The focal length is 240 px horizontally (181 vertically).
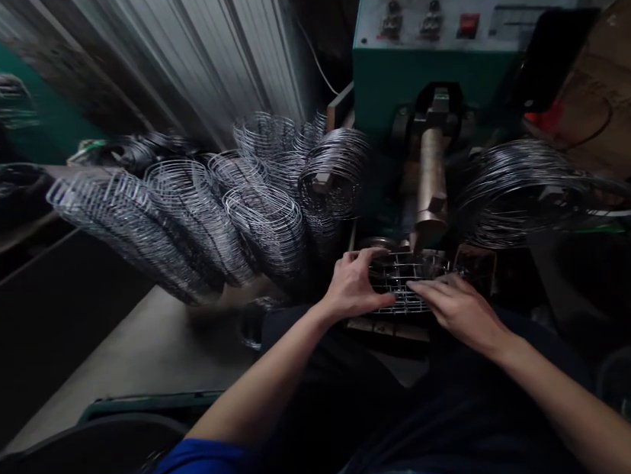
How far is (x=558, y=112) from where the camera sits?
0.557 meters

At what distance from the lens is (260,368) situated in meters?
0.319

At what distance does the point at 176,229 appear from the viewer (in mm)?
829

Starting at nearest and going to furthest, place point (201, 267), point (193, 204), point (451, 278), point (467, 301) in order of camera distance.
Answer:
1. point (467, 301)
2. point (451, 278)
3. point (193, 204)
4. point (201, 267)

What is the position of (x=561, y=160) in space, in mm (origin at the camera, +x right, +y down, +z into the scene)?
(440, -180, 346)

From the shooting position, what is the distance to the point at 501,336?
0.251m

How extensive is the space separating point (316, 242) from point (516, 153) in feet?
2.132

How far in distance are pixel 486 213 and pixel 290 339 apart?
476 millimetres

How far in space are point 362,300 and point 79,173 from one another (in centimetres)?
76.8

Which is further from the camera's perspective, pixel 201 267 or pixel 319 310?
pixel 201 267

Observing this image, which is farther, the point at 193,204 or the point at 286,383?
the point at 193,204

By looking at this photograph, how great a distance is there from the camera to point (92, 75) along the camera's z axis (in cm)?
126.4

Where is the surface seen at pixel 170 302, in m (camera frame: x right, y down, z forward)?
(-0.585, 0.352, 1.147)

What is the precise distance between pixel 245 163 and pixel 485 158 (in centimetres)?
65.8

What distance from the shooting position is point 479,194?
1.228 ft

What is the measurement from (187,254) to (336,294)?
0.748 meters

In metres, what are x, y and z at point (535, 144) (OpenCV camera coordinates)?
(0.422, -0.237, 0.380)

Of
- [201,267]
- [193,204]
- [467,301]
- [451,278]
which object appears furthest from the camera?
[201,267]

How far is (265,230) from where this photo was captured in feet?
2.136

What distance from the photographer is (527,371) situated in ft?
0.773

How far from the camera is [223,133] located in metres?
1.430

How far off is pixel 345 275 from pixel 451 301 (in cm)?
14.7
